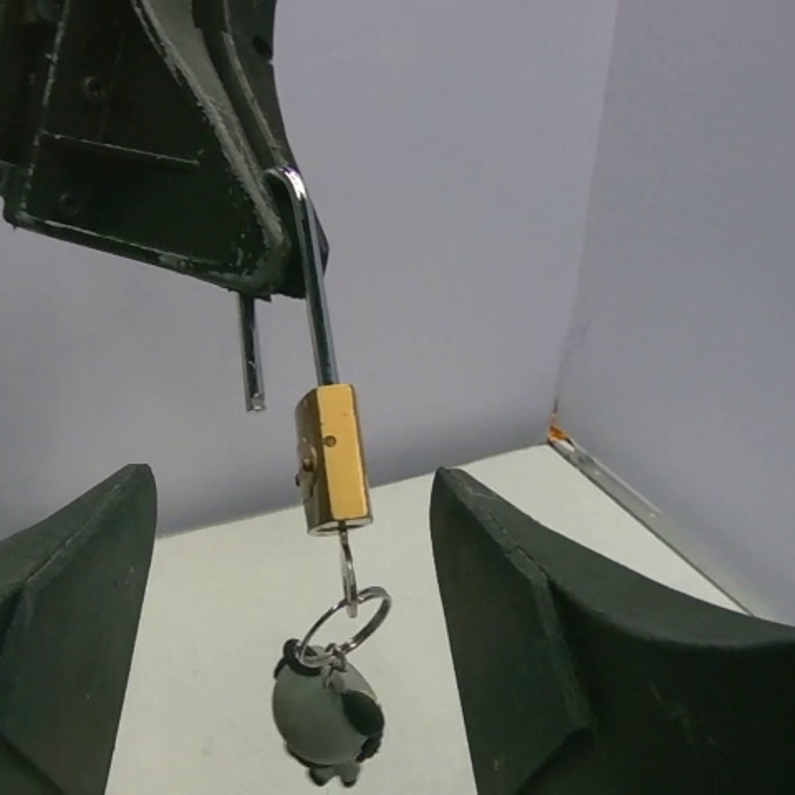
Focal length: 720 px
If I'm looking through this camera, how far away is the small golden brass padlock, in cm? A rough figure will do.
13cm

